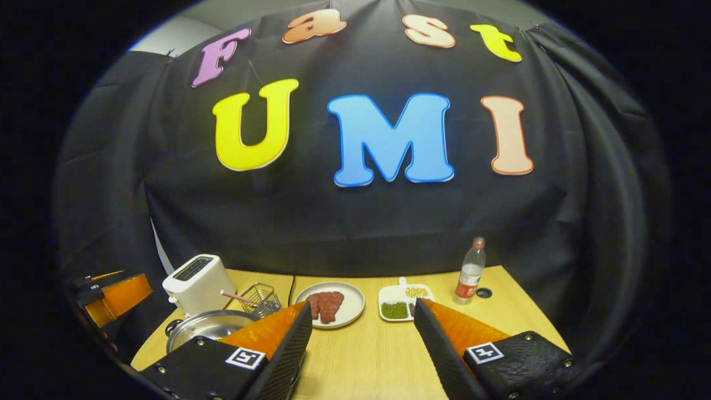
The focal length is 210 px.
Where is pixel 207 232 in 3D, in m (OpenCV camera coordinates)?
(-0.593, 0.132, 0.674)

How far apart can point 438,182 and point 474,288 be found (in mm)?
352

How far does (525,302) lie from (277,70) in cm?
112.4

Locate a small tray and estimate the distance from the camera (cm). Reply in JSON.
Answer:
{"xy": [405, 302], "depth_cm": 51.3}

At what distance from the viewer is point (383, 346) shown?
371mm

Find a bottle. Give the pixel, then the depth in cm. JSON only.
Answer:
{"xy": [469, 271], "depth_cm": 45.3}

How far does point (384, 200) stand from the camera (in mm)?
589

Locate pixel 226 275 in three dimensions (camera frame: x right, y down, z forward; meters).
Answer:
(-0.413, 0.259, 0.531)

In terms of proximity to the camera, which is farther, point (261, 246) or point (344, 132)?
point (261, 246)

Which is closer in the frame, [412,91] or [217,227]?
[412,91]

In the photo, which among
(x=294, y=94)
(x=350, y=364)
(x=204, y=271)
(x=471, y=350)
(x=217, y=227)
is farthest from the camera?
(x=217, y=227)

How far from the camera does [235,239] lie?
2.227 feet

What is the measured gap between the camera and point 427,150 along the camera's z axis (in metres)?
0.542

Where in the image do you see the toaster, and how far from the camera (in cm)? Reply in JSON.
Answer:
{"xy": [196, 283], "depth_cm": 39.1}

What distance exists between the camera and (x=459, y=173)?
1.793 feet

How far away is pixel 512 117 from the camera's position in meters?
0.475

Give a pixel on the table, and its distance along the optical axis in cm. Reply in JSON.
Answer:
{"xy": [357, 369], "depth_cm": 30.4}

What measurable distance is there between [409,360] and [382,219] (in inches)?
17.31

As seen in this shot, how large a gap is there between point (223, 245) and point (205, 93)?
697 millimetres

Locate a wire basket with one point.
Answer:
(260, 298)

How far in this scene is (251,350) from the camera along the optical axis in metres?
0.060

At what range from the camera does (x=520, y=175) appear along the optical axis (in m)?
0.515
